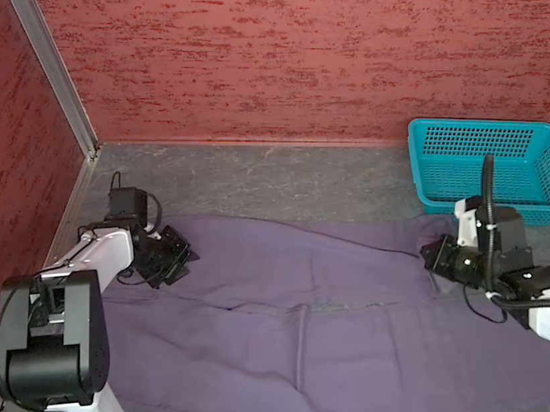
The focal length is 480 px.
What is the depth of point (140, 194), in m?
0.82
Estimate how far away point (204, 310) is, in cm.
92.7
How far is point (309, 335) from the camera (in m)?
0.91
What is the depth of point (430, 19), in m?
0.99
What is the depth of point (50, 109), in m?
1.10
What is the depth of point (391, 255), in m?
1.04
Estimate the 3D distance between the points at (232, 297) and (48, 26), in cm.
68.7
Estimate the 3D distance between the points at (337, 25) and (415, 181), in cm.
36.6
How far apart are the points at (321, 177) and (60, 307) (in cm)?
74.1
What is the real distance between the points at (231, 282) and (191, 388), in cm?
21.1
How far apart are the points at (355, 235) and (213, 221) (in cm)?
31.9
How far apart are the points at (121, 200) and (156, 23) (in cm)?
42.3
